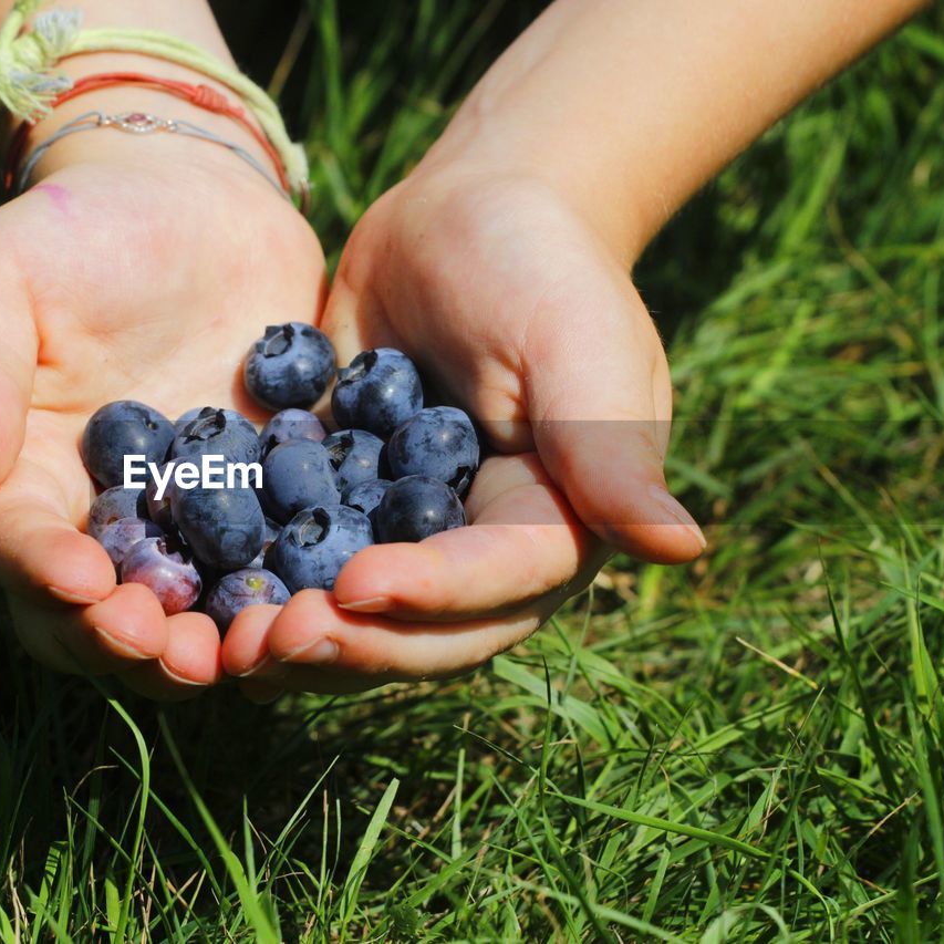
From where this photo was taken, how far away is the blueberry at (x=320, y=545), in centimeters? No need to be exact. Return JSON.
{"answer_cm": 31}
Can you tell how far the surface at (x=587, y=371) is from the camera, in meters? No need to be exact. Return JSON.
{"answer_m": 0.30}
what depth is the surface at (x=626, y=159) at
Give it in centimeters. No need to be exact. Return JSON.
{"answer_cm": 35}
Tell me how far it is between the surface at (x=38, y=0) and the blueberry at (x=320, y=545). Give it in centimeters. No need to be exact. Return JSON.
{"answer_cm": 14}
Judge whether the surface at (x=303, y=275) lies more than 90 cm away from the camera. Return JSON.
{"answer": false}
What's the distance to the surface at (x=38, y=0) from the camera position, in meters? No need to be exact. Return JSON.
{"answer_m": 0.38}
